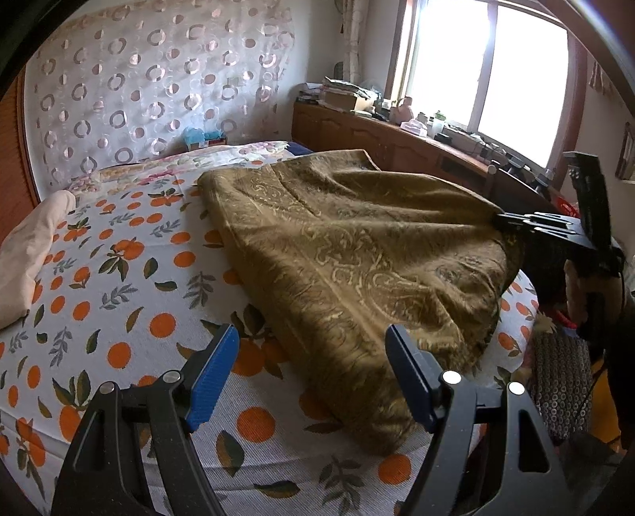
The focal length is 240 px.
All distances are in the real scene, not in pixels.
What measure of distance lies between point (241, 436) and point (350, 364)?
7.0 cm

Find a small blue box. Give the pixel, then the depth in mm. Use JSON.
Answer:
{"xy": [204, 137], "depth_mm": 1573}

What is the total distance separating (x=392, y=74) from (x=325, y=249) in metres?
2.09

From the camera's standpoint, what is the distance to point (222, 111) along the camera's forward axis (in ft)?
5.30

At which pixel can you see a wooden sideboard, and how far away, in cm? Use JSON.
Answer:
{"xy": [381, 139], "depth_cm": 139.6}

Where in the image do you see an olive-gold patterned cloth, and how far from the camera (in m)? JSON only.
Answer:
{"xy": [357, 254], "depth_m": 0.183}

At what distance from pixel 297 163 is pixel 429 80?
1.88m

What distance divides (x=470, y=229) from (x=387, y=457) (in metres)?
0.20

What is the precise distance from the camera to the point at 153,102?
123.2 centimetres

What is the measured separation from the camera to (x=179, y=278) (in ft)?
0.59

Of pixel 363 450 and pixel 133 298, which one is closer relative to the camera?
pixel 363 450

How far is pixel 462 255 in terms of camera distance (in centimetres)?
17.6

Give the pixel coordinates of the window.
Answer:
(488, 68)

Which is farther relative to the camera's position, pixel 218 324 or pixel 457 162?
pixel 457 162

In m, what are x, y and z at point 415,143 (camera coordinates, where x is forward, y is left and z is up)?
(1.227, -0.617, 0.735)

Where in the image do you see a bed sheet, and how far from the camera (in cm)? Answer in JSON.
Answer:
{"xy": [119, 286], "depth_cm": 16.0}

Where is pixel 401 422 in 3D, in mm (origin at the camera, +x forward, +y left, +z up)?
(96, -44, -75)

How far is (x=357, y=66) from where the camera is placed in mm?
1588

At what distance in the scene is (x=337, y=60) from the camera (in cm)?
175.4

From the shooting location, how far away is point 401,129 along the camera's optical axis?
1.32 meters

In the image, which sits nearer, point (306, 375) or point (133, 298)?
point (306, 375)

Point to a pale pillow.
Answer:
[28, 254]

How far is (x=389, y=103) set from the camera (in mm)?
1543
